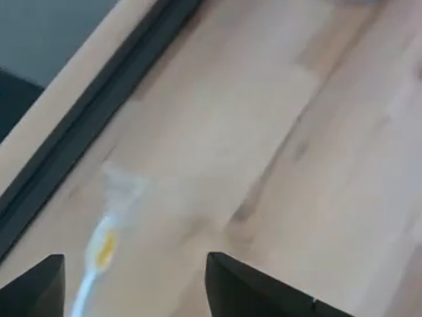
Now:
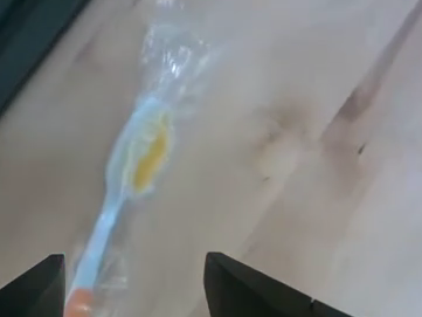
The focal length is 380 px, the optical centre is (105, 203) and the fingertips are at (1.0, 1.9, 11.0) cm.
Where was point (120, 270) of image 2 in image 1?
out of view
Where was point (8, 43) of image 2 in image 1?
[30, 193]
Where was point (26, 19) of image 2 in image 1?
[40, 179]
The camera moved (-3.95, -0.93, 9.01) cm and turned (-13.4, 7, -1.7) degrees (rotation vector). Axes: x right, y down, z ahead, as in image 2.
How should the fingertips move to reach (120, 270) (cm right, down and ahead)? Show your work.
Match in image 1: out of view, so can't triangulate
Estimated depth ≈ 13.5 cm
Right of the camera = (x - centre x) · depth / focal length = (120 - 105) · 13.5 / 380 = 0.5 cm
Down from the camera = (y - centre y) · depth / focal length = (270 - 203) · 13.5 / 380 = 2.4 cm
Offset = (right, down, depth) - fingertips = (0.5, 2.4, 13.5) - (1.0, 1.9, 11.0) = (-0.5, 0.5, 2.5) cm
Between the fingers? no
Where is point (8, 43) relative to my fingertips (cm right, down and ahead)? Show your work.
Match in image 1: (30, 193)
Lens distortion: small
Corrected for the turn = (30, 193) rotated by (13.4, -7, 1.7) degrees = (-22, 97)
Shift in y = 97 - 43 = 54 px
Pixels from centre = 97 - 203 = -106 px
Depth = (focal length · move down - pixels from centre · move ahead) / shift = (380 · (-0.93) - (-106) · 9.01) / 54 = (-353.4 - (-955.06)) / 54 = 601.66 / 54 = 11.1 cm
Right of the camera = (x - centre x) · depth / focal length = (8 - 105) · 11.1 / 380 = -2.8 cm
Down from the camera = (y - centre y) · depth / focal length = (43 - 203) · 11.1 / 380 = -4.7 cm
Offset = (right, down, depth) - fingertips = (-2.8, -4.7, 11.1) - (1.0, 1.9, 11.0) = (-3.8, -6.6, 0.1) cm
Between the fingers? no
